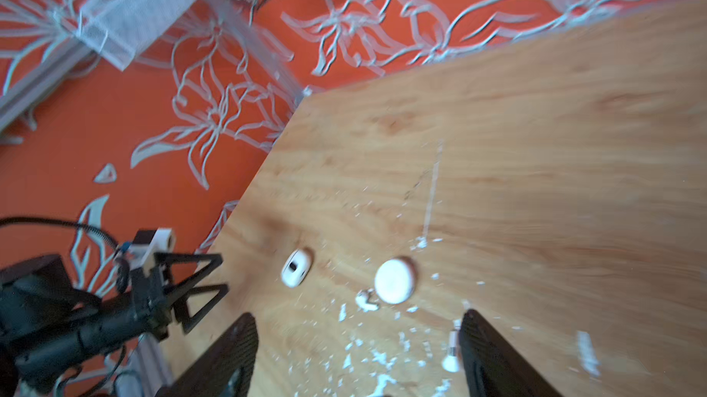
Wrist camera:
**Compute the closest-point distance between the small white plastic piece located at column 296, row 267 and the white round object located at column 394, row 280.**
14.4 cm

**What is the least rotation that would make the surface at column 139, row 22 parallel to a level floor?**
77°

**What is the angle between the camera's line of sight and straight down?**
49°

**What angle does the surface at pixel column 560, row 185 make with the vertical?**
90°

